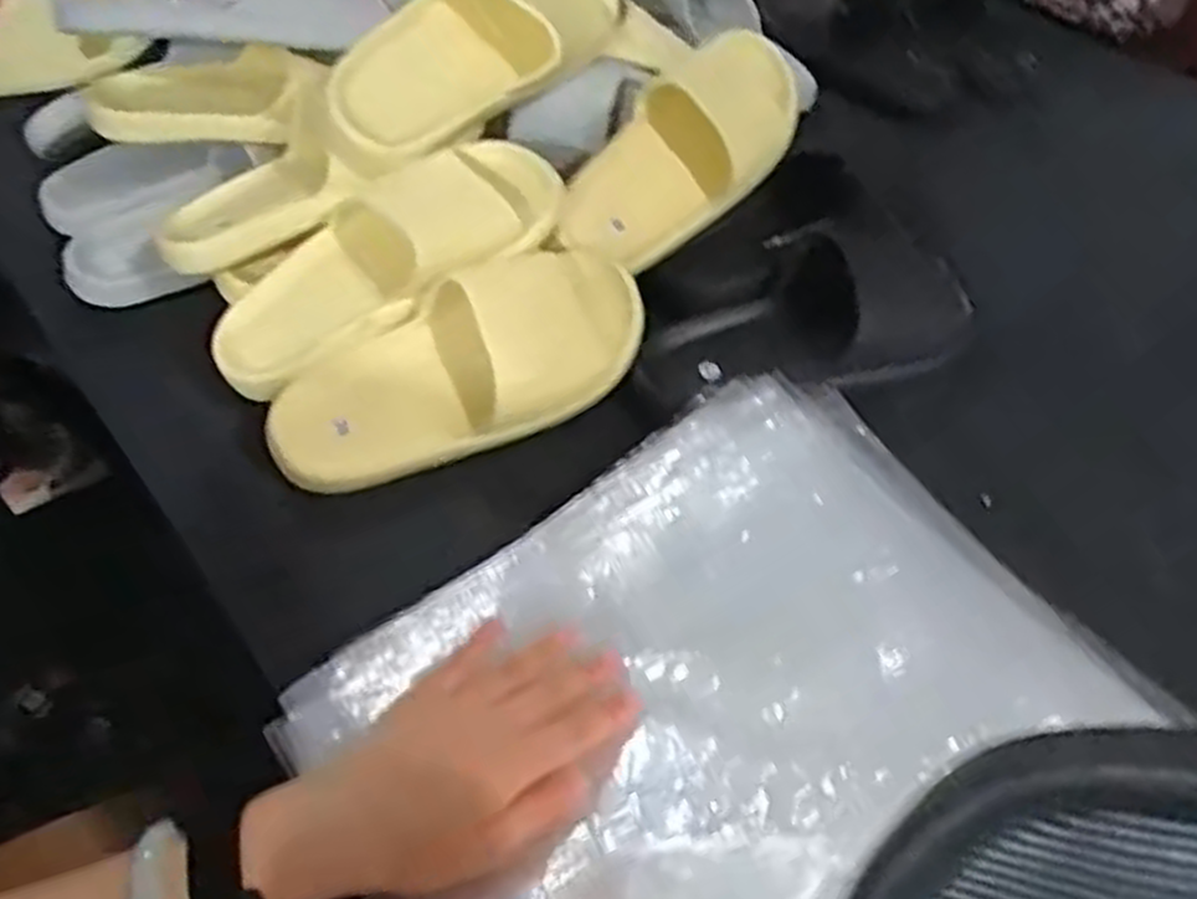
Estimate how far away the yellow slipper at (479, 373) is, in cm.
64.5
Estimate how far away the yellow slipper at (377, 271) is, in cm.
65.9
